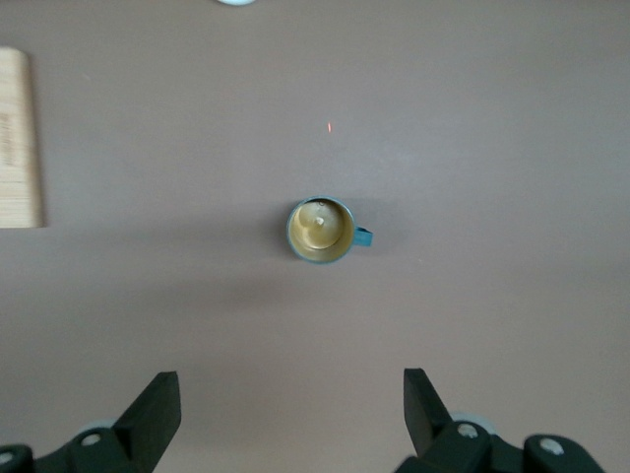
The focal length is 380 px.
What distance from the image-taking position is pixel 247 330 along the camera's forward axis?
557 millimetres

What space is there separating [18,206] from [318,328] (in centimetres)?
45.3

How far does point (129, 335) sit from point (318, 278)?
0.952 ft

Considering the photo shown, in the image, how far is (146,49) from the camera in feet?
1.694

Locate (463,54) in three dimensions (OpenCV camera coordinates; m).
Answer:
(0.201, -0.252, 0.521)

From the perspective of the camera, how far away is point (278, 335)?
0.558 m

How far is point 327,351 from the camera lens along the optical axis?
561 mm

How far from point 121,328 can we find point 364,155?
0.432 m

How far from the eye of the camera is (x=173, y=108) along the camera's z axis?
0.525 metres

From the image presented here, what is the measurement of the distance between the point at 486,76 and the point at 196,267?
0.488 m

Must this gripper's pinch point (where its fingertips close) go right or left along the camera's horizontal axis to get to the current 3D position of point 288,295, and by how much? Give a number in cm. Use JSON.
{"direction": "left", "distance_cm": 3.1}

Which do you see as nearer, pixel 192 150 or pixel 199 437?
pixel 192 150

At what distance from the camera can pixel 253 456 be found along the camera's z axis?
0.575 m

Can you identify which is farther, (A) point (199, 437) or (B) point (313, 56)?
(A) point (199, 437)

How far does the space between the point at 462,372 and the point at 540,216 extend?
25.6 cm

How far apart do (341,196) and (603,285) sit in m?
0.409

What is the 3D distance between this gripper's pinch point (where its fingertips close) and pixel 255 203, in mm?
398

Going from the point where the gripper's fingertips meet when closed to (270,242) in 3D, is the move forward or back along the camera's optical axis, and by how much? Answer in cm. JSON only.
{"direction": "forward", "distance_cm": 38.1}

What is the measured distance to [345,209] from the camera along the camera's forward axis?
503 millimetres

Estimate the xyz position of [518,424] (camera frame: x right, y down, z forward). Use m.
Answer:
(0.306, 0.283, 0.575)

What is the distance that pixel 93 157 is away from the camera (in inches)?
20.86

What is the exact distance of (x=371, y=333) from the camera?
55.9 cm

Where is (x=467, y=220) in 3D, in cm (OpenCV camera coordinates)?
(21.4, -2.6, 54.4)

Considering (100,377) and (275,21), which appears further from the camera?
(100,377)

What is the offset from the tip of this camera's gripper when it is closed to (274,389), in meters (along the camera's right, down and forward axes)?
(-0.054, 0.166, 0.402)
